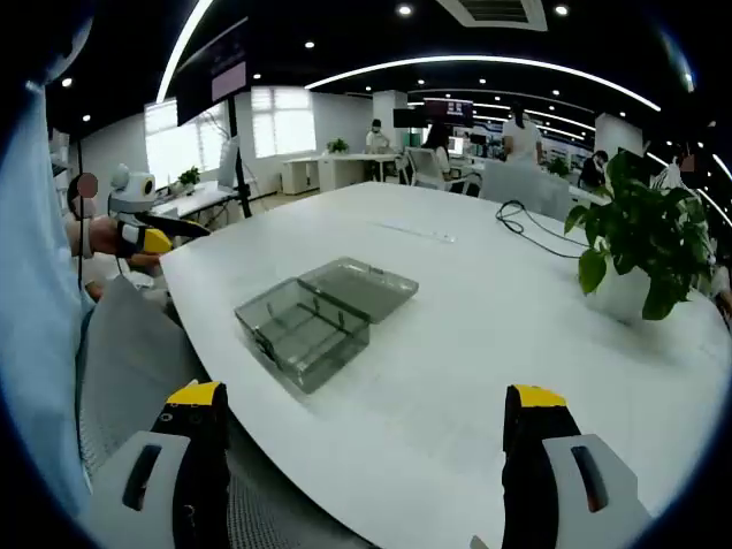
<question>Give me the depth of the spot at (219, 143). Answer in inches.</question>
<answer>about 141.5 in</answer>
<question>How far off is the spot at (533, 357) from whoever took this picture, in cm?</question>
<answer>about 26.2 cm</answer>
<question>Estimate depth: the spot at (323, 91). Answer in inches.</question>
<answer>about 185.9 in</answer>
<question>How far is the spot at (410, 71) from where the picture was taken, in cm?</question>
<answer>about 369.9 cm</answer>
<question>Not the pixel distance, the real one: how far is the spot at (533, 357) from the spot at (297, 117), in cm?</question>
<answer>about 586.4 cm</answer>
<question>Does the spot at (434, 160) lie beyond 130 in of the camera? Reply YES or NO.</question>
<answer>NO</answer>
